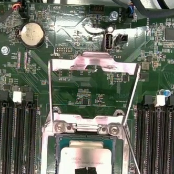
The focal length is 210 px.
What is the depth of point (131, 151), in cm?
16.6
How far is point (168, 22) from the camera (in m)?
0.185
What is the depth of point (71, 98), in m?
0.183
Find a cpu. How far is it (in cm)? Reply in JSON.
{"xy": [83, 155], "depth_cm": 17.3}
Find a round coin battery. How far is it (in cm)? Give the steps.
Position in the image: (32, 34)
Opposite edges: (32, 22), (32, 49)
Size in the image = 49 − 22 = 27 px
Actual size ≈ 2.2 cm
Depth = focal length × actual size / size in the image = 210 × 2.2 / 27 = 17.1 cm
